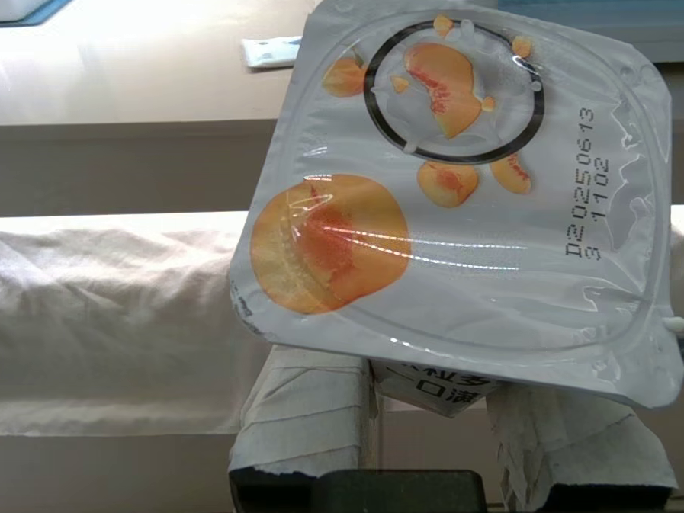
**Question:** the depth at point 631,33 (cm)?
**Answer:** Approximately 47.0 cm.

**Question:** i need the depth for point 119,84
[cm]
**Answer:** Approximately 51.7 cm.

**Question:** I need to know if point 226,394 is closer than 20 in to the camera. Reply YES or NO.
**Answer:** NO.

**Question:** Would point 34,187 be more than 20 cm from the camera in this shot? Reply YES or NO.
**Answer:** YES.

